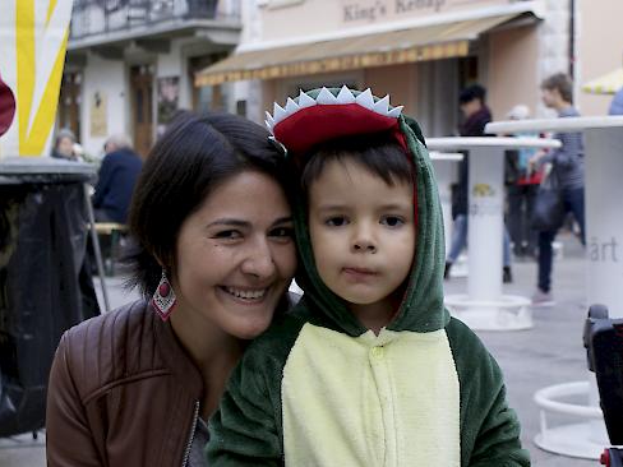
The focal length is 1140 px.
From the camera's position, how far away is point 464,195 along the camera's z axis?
33.3 ft

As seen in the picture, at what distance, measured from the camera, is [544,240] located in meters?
8.79

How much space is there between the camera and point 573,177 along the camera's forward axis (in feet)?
27.1

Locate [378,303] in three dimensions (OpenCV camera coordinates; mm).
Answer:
(119, 123, 2020)

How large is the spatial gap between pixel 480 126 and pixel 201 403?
26.6ft

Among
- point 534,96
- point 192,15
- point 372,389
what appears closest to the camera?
point 372,389

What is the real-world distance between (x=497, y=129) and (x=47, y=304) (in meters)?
1.80

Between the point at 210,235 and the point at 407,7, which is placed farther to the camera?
the point at 407,7

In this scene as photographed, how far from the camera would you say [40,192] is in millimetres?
3882

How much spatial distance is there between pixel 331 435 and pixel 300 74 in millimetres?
19294

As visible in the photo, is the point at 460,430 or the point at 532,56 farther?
the point at 532,56

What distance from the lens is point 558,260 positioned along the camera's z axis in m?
13.6

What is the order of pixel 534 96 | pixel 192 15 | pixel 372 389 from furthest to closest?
pixel 192 15
pixel 534 96
pixel 372 389

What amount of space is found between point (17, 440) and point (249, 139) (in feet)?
9.61

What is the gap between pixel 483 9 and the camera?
17.5m

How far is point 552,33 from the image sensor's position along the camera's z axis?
1663 centimetres

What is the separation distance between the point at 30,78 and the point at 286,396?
255 cm

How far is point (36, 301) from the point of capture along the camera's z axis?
387 centimetres

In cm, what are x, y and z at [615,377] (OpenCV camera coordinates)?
(67, 32, 250)

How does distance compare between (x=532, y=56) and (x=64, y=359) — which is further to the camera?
(x=532, y=56)

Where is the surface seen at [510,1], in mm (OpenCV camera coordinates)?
(2995, -3496, 17137)

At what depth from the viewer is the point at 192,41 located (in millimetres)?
25536

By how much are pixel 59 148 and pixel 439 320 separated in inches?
492
